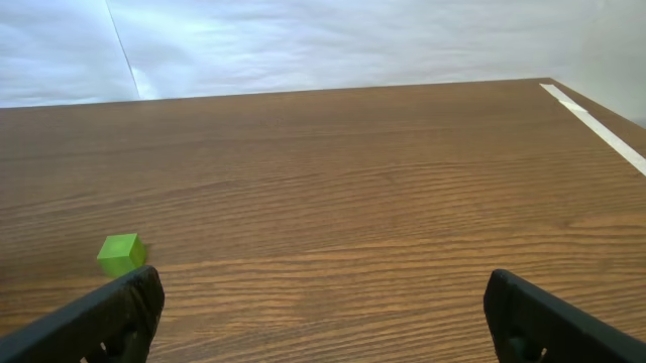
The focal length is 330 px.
Question: which way to nudge the arm for the green plastic-looking cube near [122, 255], left or right
Answer: left

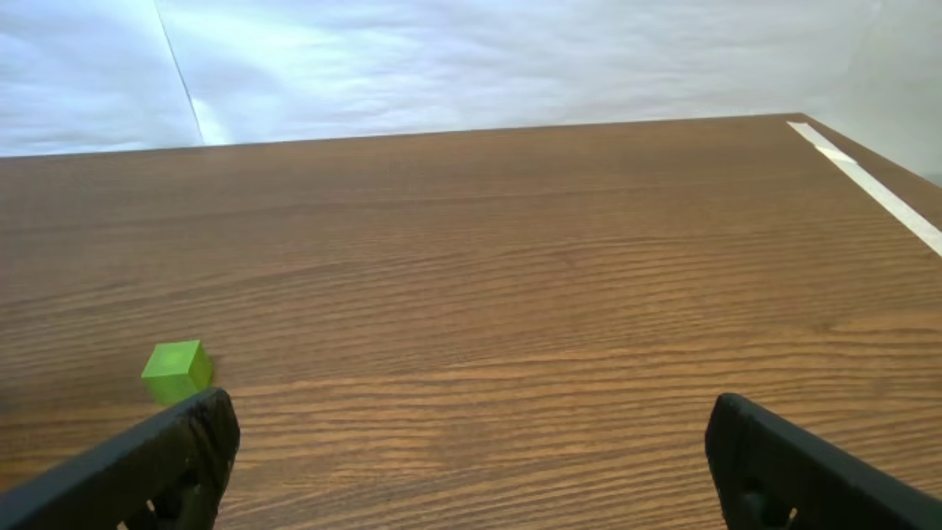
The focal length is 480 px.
Question: which way to nudge the arm for the green cube near [178, 370], left or right
Answer: left

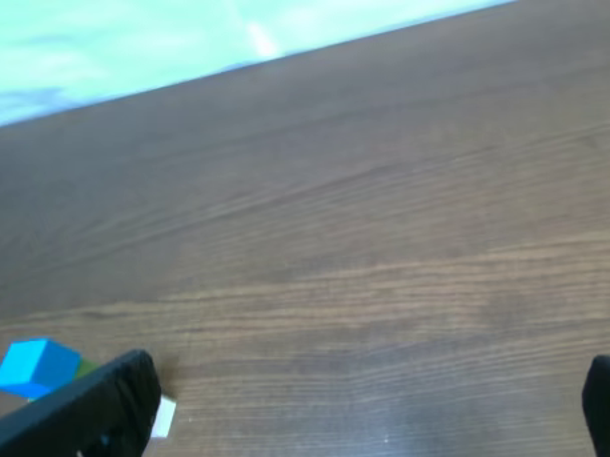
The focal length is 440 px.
Question: which way to nudge the arm for the blue cube near [40, 364], left or right
Answer: left

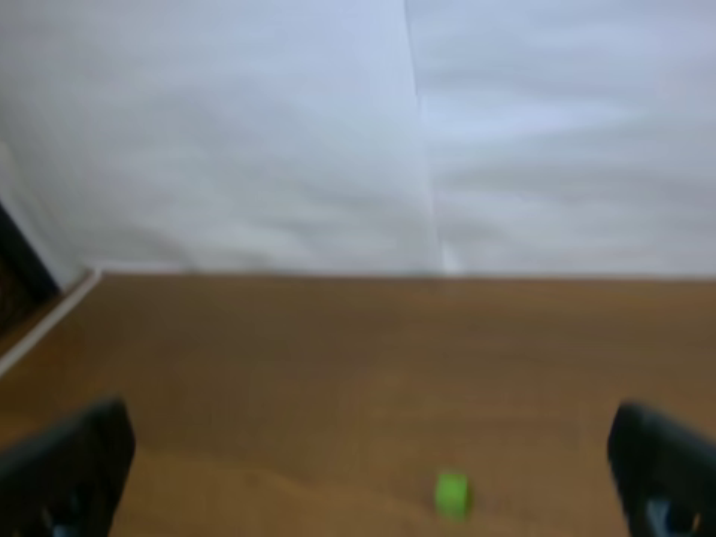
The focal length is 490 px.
Question: which way to nudge the arm for the green plastic-looking cube near [451, 482], left or right
Answer: right

